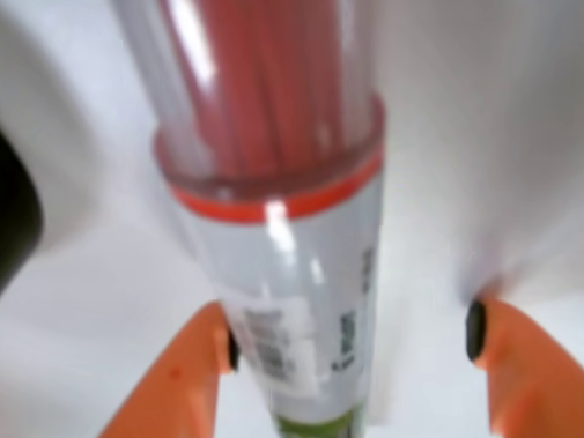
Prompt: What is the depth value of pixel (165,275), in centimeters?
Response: 7.0 centimeters

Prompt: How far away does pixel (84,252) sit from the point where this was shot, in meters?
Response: 0.068 meters

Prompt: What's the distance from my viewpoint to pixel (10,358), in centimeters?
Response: 9.5 centimeters

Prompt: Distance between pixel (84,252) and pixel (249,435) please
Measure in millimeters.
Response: 78 millimeters

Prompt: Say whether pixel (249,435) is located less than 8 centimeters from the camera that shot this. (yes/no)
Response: No

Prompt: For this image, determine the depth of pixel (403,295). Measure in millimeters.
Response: 70 millimeters

